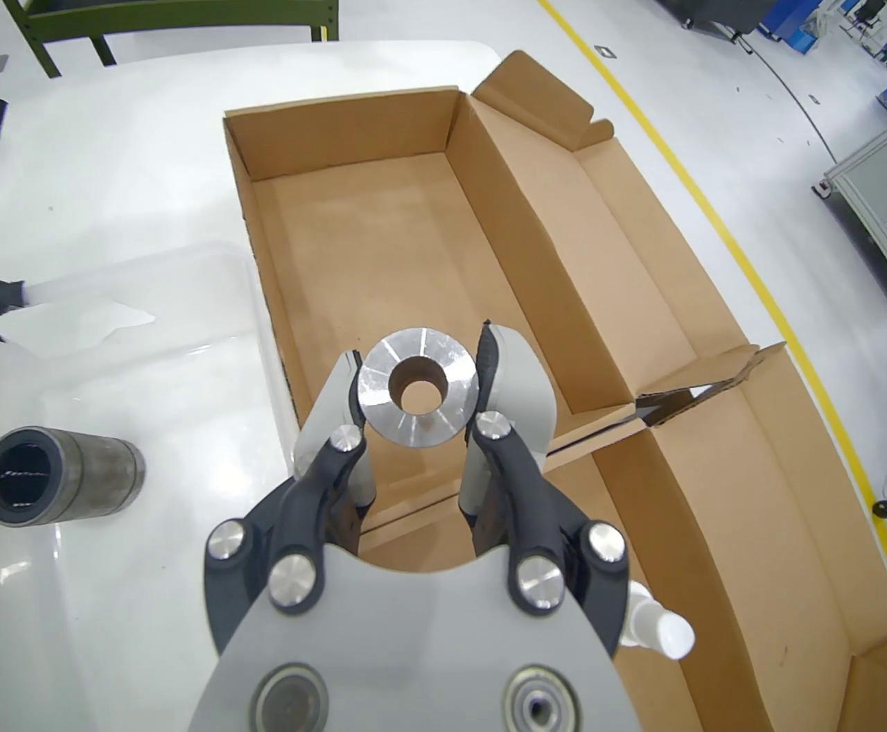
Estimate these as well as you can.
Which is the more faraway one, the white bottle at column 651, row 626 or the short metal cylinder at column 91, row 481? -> The short metal cylinder
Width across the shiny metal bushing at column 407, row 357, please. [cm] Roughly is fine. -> 4 cm
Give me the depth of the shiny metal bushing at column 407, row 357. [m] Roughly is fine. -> 0.11 m
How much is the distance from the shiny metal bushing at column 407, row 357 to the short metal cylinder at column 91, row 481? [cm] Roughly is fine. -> 20 cm
